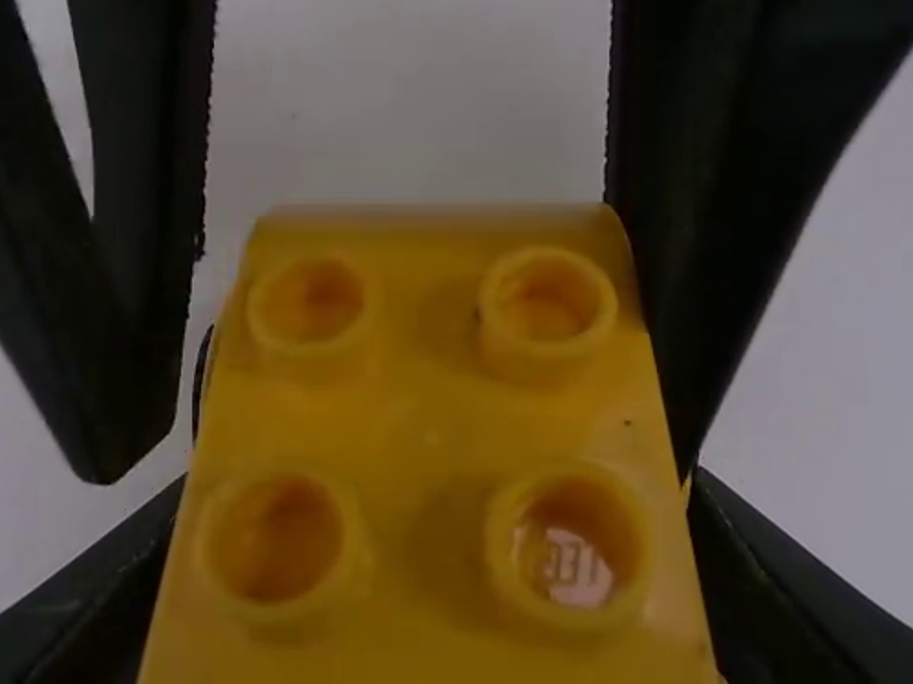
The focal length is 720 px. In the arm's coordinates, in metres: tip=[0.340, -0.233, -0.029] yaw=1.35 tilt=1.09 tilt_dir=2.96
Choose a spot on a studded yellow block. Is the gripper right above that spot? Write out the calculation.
Studded yellow block: pixel (423, 412)
Where the gripper would land: (438, 510)
Offset right in the image ≈ 0.002 m
Offset up in the image ≈ -0.005 m, after correcting for the viewing angle (in raw pixels, the point is above the landing spot)
Image right, in the arm's axes = (cos(yaw), sin(yaw)) = (cos(1.35), sin(1.35)) = (0.219, 0.976)
Image up, in the arm's axes = (-sin(yaw), cos(yaw)) = (-0.976, 0.219)
Move = offset right × image right + offset up × image up = 0.002 × (0.219, 0.976) + (-0.005) × (-0.976, 0.219) = (0.005, 0.001) m
Target = tip + move = (0.340, -0.233) + (0.005, 0.001) = (0.345, -0.232) m
Length of the move = √(0.005² + 0.001²) = 0.005 m
Lined up (within 0.02 m)? 0.005 < 0.02, so yes
